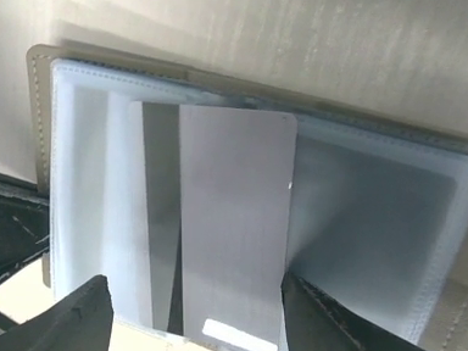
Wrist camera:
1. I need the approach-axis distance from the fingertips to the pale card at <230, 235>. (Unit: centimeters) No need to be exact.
2 centimeters.
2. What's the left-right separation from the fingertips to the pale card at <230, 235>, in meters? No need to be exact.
Right 0.01 meters.
